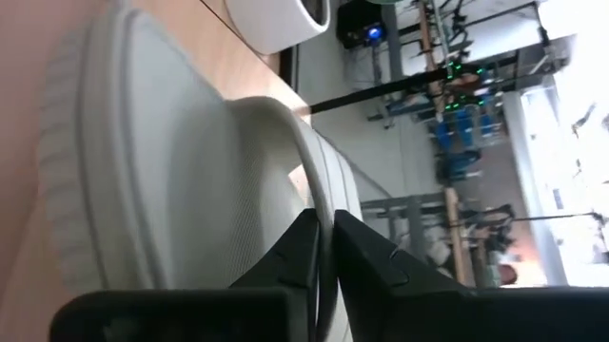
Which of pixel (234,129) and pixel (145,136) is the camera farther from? pixel (234,129)
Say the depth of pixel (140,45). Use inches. 4.7
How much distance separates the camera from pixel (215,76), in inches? 8.1
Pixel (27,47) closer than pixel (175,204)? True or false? False.
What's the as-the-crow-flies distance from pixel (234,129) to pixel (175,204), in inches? 1.9
